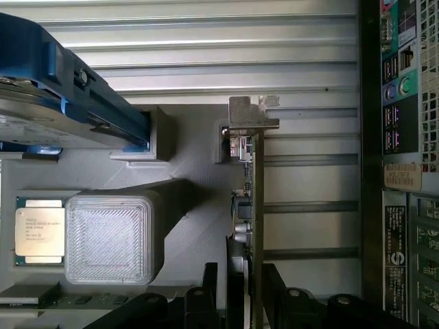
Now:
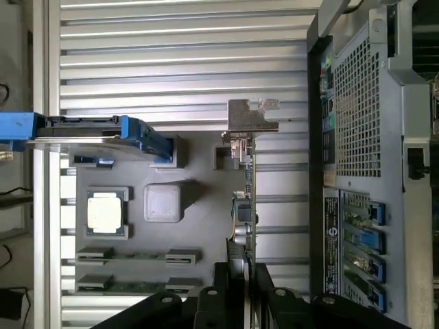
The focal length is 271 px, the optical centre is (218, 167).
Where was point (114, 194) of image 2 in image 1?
[58, 201]
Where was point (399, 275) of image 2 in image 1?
out of view
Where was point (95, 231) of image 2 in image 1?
[27, 260]
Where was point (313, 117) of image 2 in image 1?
[369, 83]
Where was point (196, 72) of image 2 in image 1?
[188, 15]
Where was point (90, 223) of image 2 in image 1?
[20, 247]
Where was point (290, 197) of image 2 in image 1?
[330, 204]
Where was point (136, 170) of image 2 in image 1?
[96, 164]
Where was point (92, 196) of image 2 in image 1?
[23, 205]
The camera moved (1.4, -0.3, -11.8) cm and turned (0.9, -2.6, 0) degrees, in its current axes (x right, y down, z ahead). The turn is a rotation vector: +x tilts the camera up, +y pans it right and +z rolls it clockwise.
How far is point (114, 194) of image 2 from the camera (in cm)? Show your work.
Match in image 1: (58, 201)
Lens distortion: small
Without the rotation = (58, 201) rotated by (-0.9, 2.6, 0) degrees = (74, 204)
Disparity in x = 74 - 114 = -40 px
Pixels from centre = 74 - 218 = -144 px
Depth = (focal length × move right - pixels from centre × move ahead) / disparity = (271 × 1.4 - (-144) × (-11.8)) / (-40) = (379.4 - 1699.2) / (-40) = -1319.8 / (-40) = 33.0 cm
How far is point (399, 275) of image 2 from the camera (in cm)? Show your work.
Match in image 1: out of view, so can't triangulate
Estimated depth ≈ 17.2 cm
